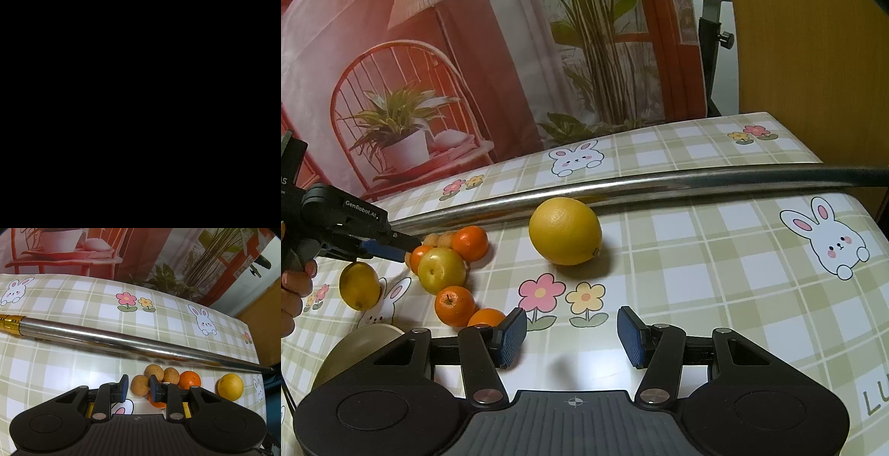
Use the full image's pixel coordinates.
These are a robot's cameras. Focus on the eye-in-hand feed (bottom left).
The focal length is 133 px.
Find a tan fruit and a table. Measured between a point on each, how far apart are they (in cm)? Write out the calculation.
Tan fruit: at (140, 385), depth: about 15.7 cm
Table: at (70, 361), depth: about 16.1 cm
Offset in the image plane: about 9.7 cm
Depth offset = 16.1 - 15.7 = 0.4 cm
Total distance = sqrt(offset in the image plane^2 + depth offset^2) = sqrt(9.7^2 + 0.4^2) = 9.7 cm
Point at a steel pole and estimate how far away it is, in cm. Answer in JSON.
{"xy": [112, 337], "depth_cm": 16.7}
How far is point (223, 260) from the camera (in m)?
0.331
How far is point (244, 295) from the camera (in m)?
0.762
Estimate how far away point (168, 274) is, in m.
0.419
